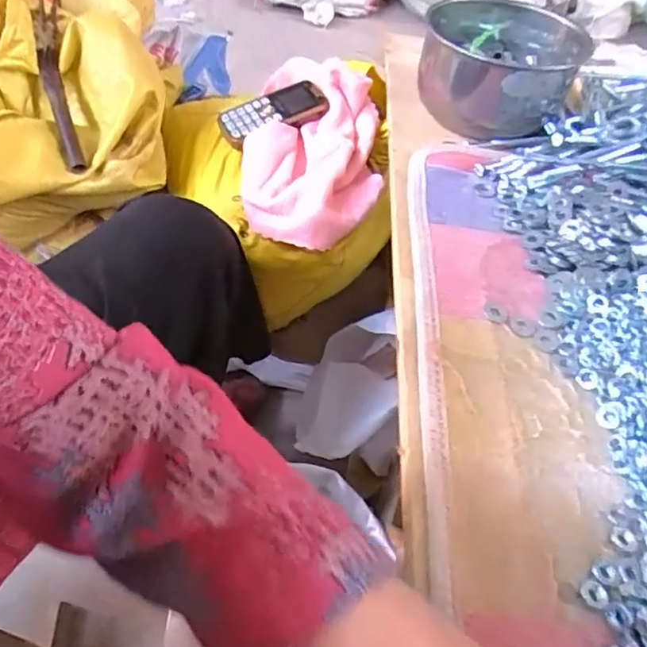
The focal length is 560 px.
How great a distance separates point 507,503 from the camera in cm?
34.1

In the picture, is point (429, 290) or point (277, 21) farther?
point (277, 21)

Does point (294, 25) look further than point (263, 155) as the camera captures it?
Yes

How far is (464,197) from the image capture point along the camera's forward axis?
1.727ft

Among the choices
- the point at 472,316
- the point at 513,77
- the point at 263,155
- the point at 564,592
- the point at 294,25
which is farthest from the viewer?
the point at 294,25

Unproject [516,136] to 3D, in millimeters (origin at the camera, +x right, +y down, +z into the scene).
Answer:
(200, -195, 591)

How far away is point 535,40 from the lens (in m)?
0.669

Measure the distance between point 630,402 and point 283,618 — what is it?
27.8 cm

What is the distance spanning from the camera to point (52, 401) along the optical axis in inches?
8.85

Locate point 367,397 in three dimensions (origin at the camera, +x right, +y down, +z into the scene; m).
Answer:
(0.053, 0.089, 0.693)

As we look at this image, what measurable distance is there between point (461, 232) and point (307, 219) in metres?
0.158

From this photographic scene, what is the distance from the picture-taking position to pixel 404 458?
14.33 inches

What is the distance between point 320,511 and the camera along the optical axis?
25.5cm

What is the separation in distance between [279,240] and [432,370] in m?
0.253

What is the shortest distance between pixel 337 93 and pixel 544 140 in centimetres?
22.7

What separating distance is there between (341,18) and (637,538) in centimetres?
186.7

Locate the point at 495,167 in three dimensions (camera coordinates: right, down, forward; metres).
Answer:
(0.167, -0.153, 0.554)

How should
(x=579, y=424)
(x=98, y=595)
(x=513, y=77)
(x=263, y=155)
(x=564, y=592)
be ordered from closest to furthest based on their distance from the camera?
1. (x=564, y=592)
2. (x=579, y=424)
3. (x=513, y=77)
4. (x=263, y=155)
5. (x=98, y=595)

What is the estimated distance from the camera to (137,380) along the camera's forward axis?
245 mm

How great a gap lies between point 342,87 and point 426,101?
0.095 metres

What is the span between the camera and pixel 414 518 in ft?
1.104

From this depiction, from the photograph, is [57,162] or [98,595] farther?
[98,595]

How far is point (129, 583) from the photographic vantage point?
268mm
